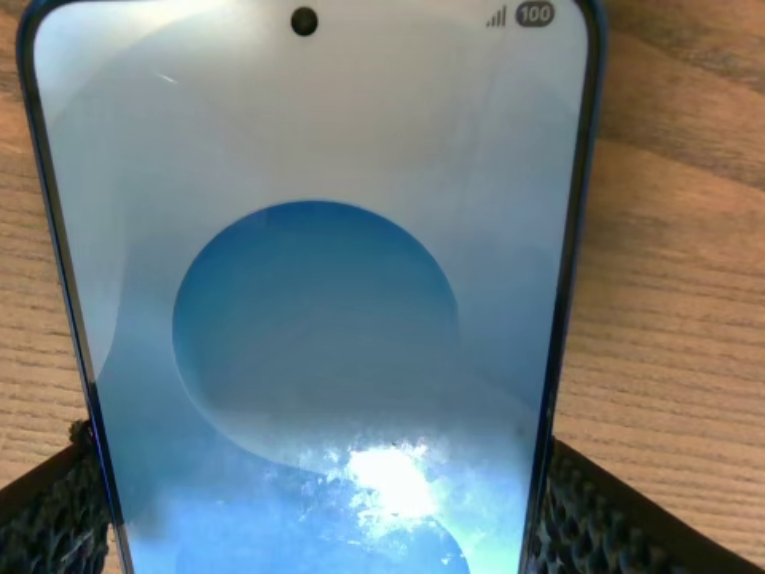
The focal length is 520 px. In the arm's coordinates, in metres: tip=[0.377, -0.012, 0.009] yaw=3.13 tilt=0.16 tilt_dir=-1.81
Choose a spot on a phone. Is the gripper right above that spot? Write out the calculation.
Phone: pixel (316, 157)
Going straight down, the gripper lands at: (320, 471)
Error right in the picture: about -0.001 m
Error up in the picture: about 0.057 m
Picture right, in the arm's axes = (cos(yaw), sin(yaw)) = (cos(3.13), sin(3.13)) = (-1.000, 0.012)
Picture up, in the arm's axes = (-sin(yaw), cos(yaw)) = (-0.012, -1.000)
Move = error right * picture right + error up * picture up = -0.001 * (-1.000, 0.012) + 0.057 * (-0.012, -1.000) = (0.000, -0.057) m
New position = tip + move = (0.377, -0.012) + (0.000, -0.057) = (0.377, -0.069) m
Length of the move = sqrt(0.000^2 + (-0.057)^2) = 0.057 m
Lined up (within 0.02 m)? 0.057 >= 0.02, so no
